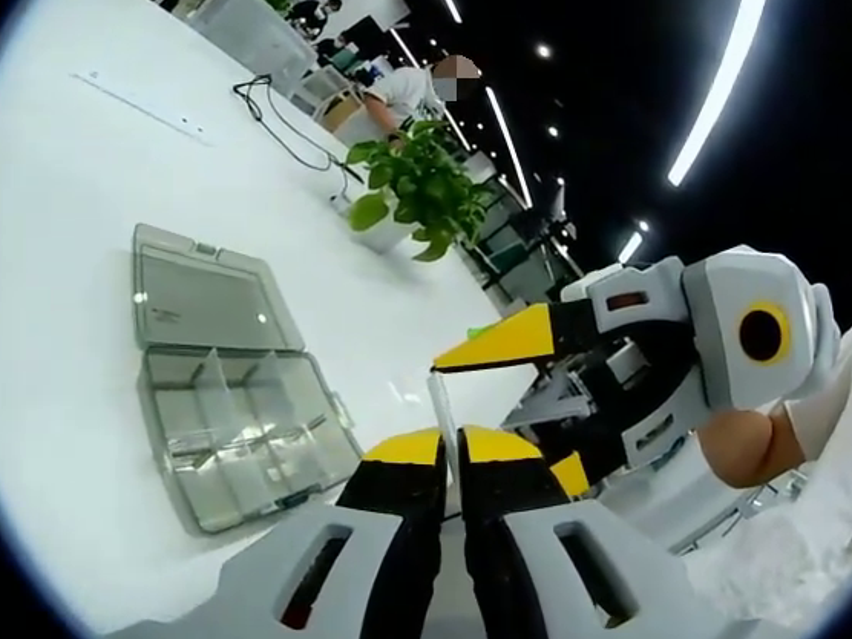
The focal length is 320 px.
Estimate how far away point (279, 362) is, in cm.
24.1
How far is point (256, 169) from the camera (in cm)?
45.9
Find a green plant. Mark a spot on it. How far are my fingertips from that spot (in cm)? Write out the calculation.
Where the fingertips would meet: at (458, 436), depth ≈ 11.6 cm
Green plant: at (417, 183), depth ≈ 63.9 cm
Ahead = object depth − fingertip depth = 63.9 − 11.6 = 52.3 cm
Right of the fingertips ≈ -7.0 cm
Down from the fingertips ≈ -26.8 cm
Total distance = √(ahead² + right² + down²) = √(52.3² + (-7.0)² + (-26.8)²) = 59.2 cm
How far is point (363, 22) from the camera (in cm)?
260.9
